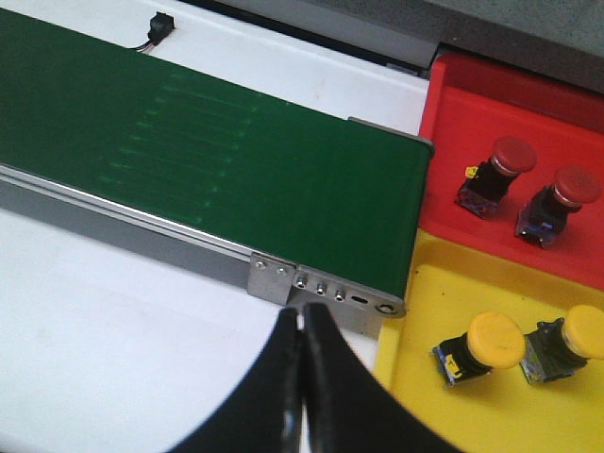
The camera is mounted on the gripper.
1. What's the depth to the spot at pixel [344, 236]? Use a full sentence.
The picture puts the spot at pixel [344, 236] at a depth of 0.337 m.
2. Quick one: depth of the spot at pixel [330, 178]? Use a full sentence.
The camera sees the spot at pixel [330, 178] at a depth of 0.365 m.
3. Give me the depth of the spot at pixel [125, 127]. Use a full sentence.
In this image, the depth of the spot at pixel [125, 127] is roughly 0.365 m.
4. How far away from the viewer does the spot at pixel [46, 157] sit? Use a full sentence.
The spot at pixel [46, 157] lies at roughly 0.341 m from the camera.
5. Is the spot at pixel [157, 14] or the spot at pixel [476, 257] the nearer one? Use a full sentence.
Of the spot at pixel [157, 14] and the spot at pixel [476, 257], nearest the camera position is the spot at pixel [476, 257].
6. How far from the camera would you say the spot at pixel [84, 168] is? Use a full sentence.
From the lens, the spot at pixel [84, 168] is about 0.340 m away.
